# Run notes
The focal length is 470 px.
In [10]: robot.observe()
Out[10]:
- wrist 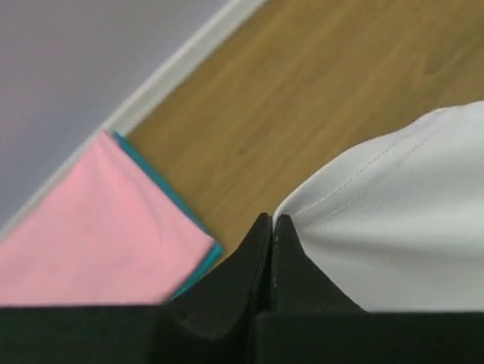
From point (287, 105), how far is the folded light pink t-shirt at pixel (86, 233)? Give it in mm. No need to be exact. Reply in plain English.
About 261 millimeters.
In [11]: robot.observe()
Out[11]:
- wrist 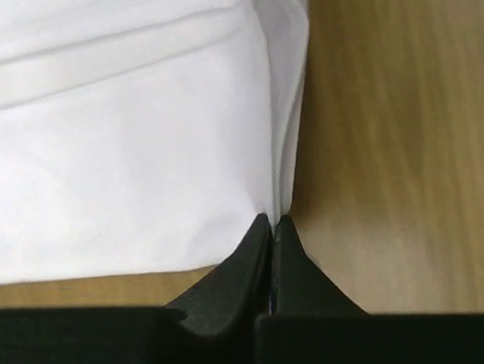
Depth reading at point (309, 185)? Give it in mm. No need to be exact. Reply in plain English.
229 millimeters, roughly.
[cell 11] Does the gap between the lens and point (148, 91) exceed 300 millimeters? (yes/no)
no
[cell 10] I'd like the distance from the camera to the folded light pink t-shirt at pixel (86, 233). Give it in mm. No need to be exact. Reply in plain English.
533 millimeters from the camera.
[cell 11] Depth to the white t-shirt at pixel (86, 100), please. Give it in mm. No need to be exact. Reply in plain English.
The camera is 267 millimeters from the white t-shirt at pixel (86, 100).
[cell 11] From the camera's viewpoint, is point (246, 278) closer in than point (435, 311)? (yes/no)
yes
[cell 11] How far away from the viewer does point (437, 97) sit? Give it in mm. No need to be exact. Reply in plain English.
200 millimeters.
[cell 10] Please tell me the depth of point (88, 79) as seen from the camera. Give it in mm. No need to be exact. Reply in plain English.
591 millimeters from the camera.
